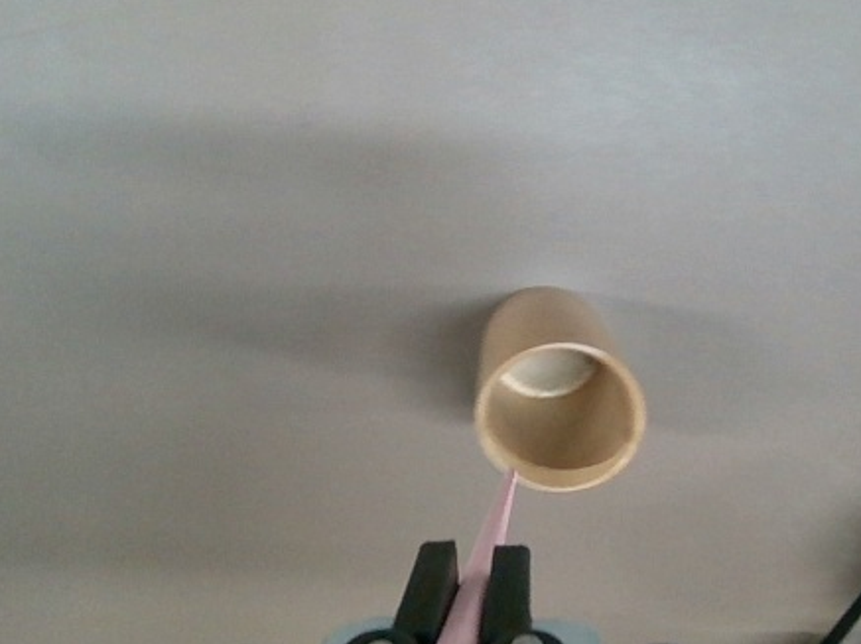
<question>If I'm looking through this camera, how far away is the cup at x=562, y=414?</question>
<answer>approx. 45.8 cm</answer>
<question>10 cm of clearance, enough for the cup at x=562, y=414?</question>
<answer>yes</answer>
